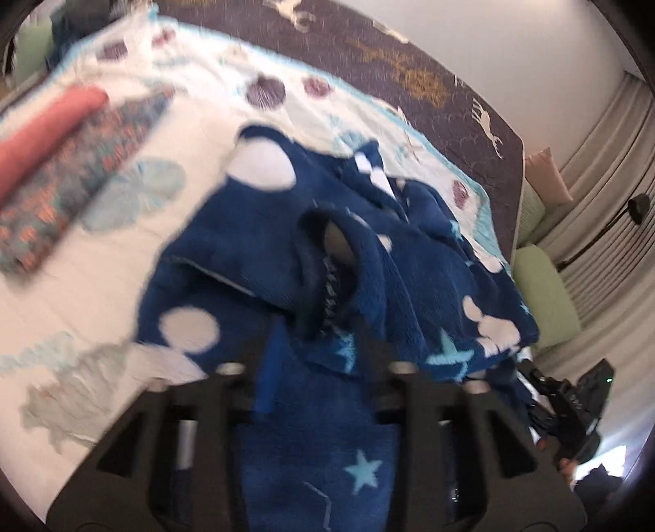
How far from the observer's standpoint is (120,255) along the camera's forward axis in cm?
12.4

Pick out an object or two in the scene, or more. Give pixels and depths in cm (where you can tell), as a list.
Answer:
- white seashell quilt [122, 286]: 11.2 cm
- folded patterned cloth [82, 163]
- dark blue fleece garment [368, 254]

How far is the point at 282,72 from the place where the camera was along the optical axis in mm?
500

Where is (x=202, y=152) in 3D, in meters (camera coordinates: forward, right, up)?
(0.222, -0.118, 0.108)

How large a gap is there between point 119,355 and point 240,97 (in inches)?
21.10

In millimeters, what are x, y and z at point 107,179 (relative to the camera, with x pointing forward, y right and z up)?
(165, -197, 75)

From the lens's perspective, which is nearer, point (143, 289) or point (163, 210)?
point (143, 289)

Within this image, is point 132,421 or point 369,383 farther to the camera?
point 369,383

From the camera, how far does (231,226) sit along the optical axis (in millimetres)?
138

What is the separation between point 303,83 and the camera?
515mm

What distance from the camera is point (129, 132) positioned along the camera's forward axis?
0.640 ft

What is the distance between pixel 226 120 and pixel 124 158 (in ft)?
0.504

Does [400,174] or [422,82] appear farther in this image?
[422,82]

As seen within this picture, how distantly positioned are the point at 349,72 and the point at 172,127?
63.1 centimetres

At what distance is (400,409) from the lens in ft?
0.218

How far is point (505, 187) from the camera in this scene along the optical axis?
83.8cm

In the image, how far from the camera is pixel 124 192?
159mm

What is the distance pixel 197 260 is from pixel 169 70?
0.580 meters
